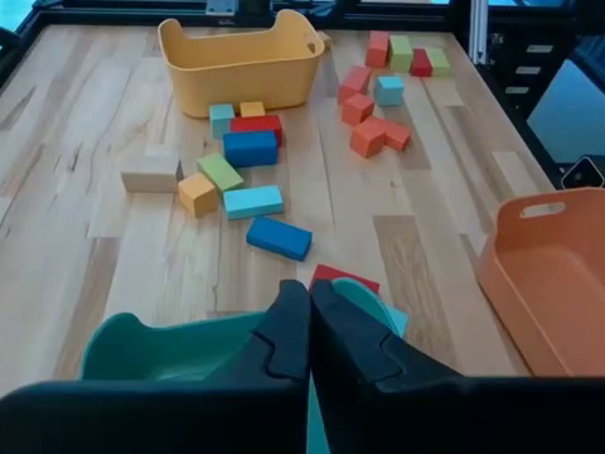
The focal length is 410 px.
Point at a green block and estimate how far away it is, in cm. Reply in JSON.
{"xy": [217, 169], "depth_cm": 46.2}
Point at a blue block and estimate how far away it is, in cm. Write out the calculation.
Location: (272, 235)
Edges: (250, 227), (309, 248)
Size in the image = √((309 - 250)² + (248 - 227)²) = 63 px
Real size ≈ 6.2 cm
Distance = focal length × real size / size in the image = 410 × 6.2 / 63 = 40.3 cm
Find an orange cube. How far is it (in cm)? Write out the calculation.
Location: (359, 105)
Edges: (352, 125), (362, 95)
Size in the image = √((362 - 352)² + (125 - 95)²) = 32 px
Real size ≈ 4.1 cm
Distance = focal length × real size / size in the image = 410 × 4.1 / 32 = 52.5 cm
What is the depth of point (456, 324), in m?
0.366
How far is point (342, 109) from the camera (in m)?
0.538
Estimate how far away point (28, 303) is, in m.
0.366
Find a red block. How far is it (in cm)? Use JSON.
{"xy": [242, 124], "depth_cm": 49.4}
